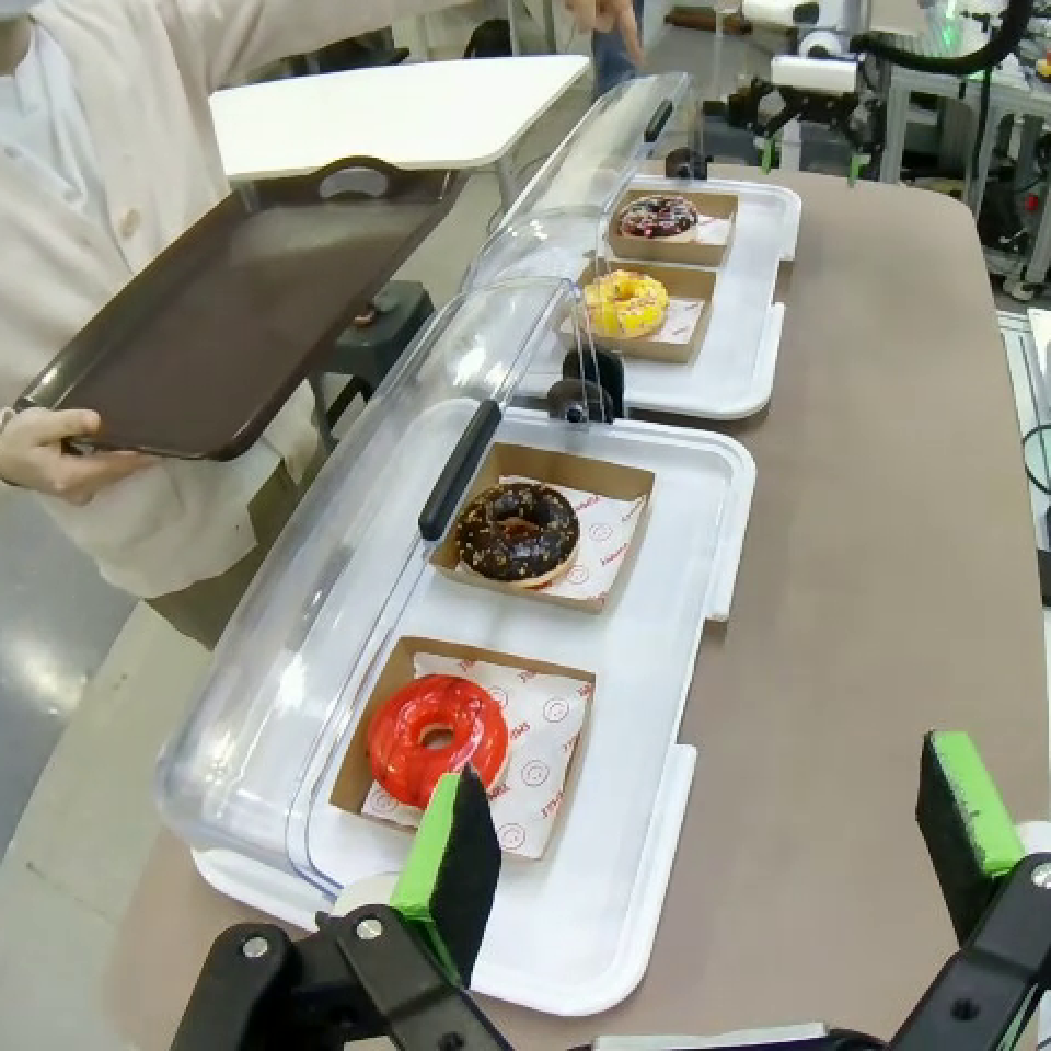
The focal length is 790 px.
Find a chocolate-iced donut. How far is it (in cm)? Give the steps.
Pixel: (515, 530)
Opposite edges: (458, 534), (579, 534)
Size in pixels = 579 − 458 = 121 px
Physical size ≈ 8.8 cm
Depth = focal length × physical size / size in pixels = 790 × 8.8 / 121 = 57.5 cm
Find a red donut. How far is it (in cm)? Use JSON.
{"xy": [439, 706], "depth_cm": 47.4}
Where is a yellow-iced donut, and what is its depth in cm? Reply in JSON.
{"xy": [627, 305], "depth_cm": 74.9}
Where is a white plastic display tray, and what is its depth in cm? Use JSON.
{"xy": [574, 920], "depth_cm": 41.5}
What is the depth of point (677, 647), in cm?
53.3
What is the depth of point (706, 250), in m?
0.840
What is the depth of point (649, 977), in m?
0.404
